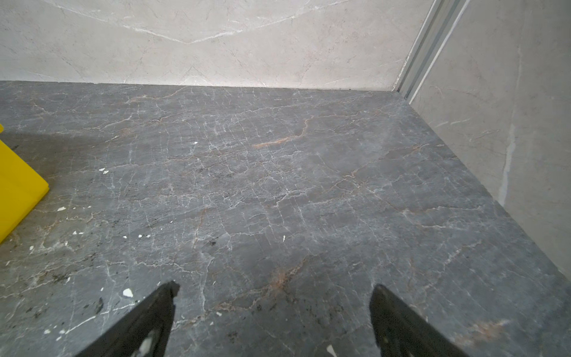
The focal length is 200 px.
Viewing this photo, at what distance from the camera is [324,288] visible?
0.166 meters

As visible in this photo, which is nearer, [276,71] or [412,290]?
[412,290]

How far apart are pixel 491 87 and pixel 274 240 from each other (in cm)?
36.9

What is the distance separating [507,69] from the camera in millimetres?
269

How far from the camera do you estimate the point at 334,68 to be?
1.321 ft

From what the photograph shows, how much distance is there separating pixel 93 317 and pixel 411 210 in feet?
0.980

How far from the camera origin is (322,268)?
0.177m

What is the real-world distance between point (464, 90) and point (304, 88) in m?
0.270

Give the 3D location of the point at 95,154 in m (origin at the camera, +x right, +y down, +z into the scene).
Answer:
(-0.227, -0.027, 0.251)

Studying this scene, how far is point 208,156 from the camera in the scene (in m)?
0.261

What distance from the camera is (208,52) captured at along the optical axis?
0.368m

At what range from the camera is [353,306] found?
15.9 centimetres

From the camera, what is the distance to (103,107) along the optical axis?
0.324m

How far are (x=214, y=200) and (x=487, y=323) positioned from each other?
25.4cm

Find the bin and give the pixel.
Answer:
(18, 185)

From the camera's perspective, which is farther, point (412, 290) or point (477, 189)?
point (477, 189)

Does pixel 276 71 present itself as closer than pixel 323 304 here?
No

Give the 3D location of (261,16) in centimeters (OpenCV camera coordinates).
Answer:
(-2.4, -25.6, 34.0)
